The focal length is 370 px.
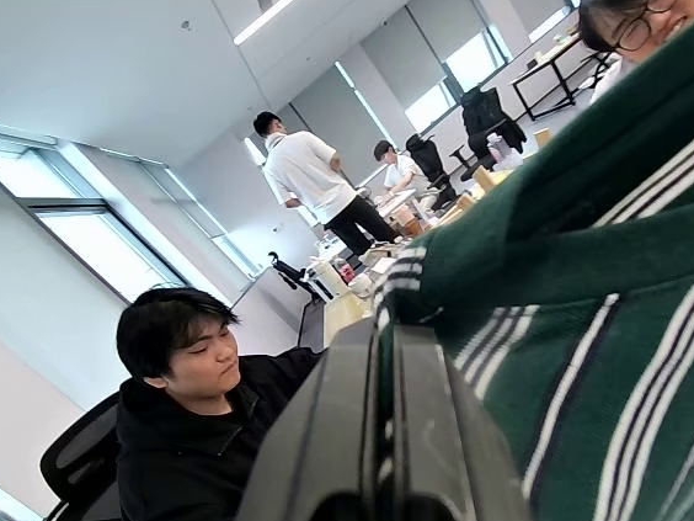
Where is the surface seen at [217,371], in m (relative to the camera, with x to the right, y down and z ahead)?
(-0.261, 0.224, 0.755)

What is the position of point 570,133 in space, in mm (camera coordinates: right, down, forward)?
(62, -35, 102)

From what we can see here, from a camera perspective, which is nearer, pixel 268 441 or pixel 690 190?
pixel 268 441

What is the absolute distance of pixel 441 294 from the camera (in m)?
0.097

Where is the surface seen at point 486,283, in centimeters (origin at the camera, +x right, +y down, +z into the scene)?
(3.8, 0.6, 9.9)

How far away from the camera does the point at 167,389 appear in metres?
0.756

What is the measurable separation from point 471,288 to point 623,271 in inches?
2.01

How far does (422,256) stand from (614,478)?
9.6cm

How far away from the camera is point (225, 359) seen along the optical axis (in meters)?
0.766

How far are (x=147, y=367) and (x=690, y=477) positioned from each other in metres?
0.806

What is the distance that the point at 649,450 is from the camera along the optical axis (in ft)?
0.356

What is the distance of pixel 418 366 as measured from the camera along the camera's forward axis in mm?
70

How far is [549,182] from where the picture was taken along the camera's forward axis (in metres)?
0.101

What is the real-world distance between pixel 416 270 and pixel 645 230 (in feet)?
0.231

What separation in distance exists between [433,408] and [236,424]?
32.57 inches

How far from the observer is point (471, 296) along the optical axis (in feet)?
0.326

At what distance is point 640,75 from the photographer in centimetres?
10.4

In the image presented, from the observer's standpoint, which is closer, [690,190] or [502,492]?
[502,492]

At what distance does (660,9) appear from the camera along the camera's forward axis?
2.520 ft

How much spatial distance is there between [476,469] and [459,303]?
5.1 centimetres

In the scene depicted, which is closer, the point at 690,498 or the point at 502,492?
the point at 502,492
